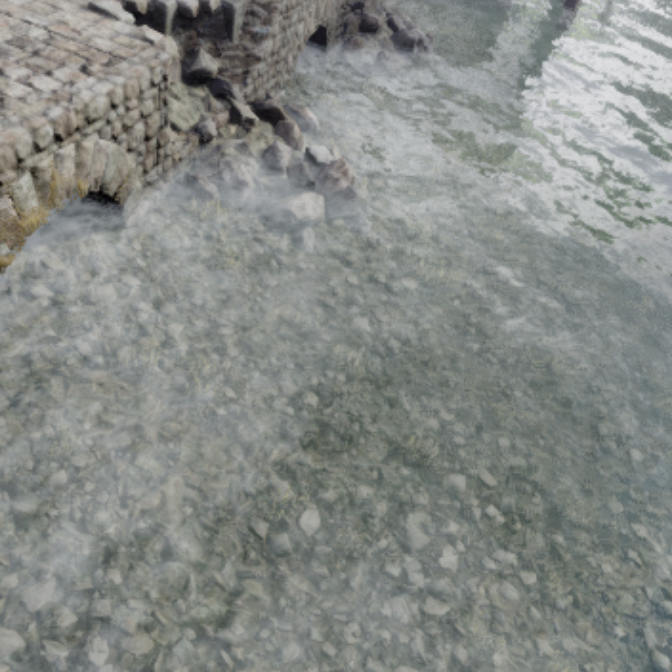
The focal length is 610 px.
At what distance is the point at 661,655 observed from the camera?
17.9 ft

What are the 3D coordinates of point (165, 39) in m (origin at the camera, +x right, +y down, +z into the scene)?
(-2.00, -3.43, 7.51)

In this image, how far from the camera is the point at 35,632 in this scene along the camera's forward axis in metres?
4.13

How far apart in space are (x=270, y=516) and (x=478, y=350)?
396cm

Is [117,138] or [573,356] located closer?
[117,138]

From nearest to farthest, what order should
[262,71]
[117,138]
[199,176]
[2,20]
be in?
[117,138]
[2,20]
[199,176]
[262,71]

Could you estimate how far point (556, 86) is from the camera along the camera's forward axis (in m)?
18.0

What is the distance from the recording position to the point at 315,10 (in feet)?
38.8

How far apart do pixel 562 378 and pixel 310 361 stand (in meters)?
3.58

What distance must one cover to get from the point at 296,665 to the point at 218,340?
3.49 metres

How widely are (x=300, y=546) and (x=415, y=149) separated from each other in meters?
8.80

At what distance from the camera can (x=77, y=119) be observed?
5.93 m

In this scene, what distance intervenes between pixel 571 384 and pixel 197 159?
6048 millimetres

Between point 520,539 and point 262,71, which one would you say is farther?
point 262,71

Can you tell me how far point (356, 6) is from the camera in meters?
15.1

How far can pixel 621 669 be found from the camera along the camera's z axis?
5.29 meters

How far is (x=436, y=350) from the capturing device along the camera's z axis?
7845 millimetres

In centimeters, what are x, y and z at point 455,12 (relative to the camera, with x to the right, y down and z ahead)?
(371, -996, 2016)

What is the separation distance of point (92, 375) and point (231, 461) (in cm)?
157

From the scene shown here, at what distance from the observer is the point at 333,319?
7592 millimetres

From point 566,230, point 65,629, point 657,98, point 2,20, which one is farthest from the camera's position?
point 657,98

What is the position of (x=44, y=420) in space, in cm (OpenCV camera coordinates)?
(-258, 77, 535)

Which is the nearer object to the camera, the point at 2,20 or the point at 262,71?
the point at 2,20
